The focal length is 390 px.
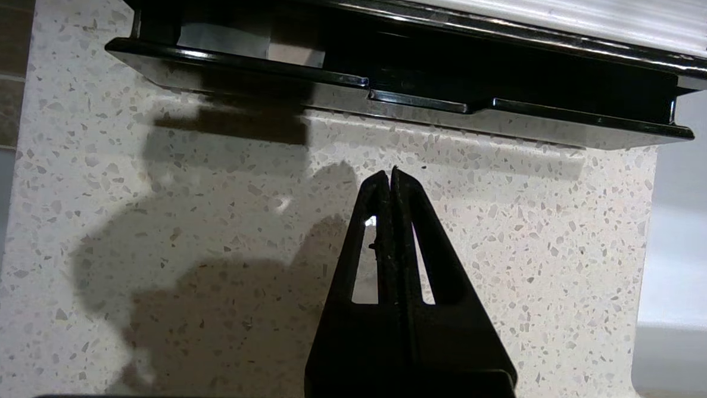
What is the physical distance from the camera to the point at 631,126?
0.473 feet

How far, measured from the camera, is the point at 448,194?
194 mm

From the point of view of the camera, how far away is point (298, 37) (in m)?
0.152

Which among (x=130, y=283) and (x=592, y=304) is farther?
(x=592, y=304)

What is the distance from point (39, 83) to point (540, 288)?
0.259 metres

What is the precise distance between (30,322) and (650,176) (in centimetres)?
31.7

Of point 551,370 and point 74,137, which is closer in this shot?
point 74,137

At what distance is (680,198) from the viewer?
357 millimetres

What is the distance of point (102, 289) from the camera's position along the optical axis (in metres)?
0.175

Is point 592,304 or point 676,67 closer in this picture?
point 676,67

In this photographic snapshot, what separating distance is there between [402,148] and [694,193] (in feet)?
1.128

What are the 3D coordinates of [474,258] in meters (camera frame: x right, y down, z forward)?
(0.062, 0.030, 0.196)

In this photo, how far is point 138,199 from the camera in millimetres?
177

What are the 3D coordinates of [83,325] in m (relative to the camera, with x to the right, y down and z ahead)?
(-0.123, 0.058, 0.175)

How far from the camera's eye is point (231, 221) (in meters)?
0.182

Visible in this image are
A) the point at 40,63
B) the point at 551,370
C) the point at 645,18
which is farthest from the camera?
the point at 551,370

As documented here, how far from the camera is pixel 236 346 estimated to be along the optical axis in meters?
0.183

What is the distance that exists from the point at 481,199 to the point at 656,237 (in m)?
0.272

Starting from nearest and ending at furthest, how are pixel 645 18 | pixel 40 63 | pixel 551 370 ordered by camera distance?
pixel 645 18, pixel 40 63, pixel 551 370

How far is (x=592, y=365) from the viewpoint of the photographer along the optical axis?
20.4 cm

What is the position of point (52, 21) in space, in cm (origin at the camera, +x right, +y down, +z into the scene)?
(-13.3, -7.9, 17.2)

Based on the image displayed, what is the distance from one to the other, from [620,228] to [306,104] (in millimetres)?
179

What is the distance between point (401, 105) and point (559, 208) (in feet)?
0.371
